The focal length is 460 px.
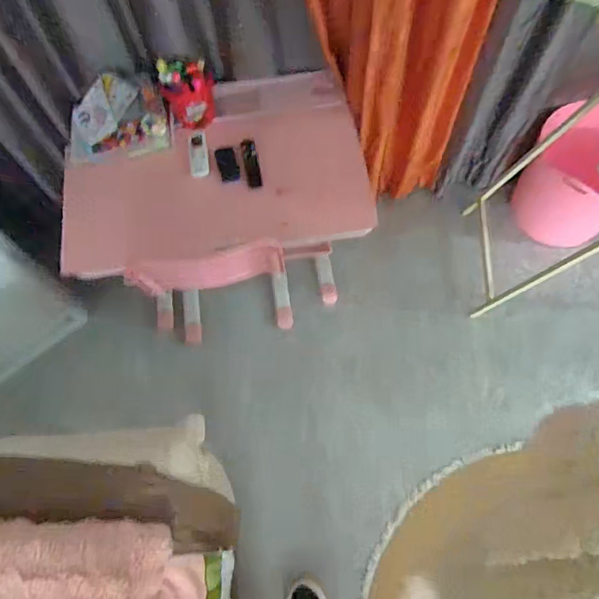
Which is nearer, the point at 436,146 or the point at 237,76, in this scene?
the point at 237,76

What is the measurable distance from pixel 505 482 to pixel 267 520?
0.788 meters

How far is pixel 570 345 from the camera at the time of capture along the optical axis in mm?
1700

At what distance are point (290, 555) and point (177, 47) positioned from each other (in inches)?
59.72

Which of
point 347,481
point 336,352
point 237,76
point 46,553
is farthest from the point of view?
point 336,352

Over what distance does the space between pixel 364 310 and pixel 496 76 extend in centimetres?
84.2

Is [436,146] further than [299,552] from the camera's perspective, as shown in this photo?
Yes

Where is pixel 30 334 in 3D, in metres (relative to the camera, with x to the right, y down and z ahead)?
(-0.915, 0.120, 1.555)

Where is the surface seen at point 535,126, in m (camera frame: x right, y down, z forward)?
(0.787, -0.578, 1.527)

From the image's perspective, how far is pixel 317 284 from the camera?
1643mm

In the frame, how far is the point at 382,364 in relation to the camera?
1600mm

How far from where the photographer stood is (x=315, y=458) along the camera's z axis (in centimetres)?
150.3

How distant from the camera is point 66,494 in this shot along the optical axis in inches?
36.91

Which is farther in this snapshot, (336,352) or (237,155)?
(336,352)

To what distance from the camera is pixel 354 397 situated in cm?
156.1

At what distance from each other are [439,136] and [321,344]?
2.725 feet

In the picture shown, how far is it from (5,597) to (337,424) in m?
0.953

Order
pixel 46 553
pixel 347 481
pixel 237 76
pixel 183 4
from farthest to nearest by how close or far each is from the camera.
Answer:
pixel 347 481 > pixel 237 76 > pixel 183 4 > pixel 46 553

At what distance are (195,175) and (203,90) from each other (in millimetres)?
218

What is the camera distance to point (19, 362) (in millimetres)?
1546

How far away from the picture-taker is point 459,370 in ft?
5.116

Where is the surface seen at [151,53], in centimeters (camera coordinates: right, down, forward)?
(-38.8, -64.6, 120.0)

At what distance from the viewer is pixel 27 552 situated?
0.856m
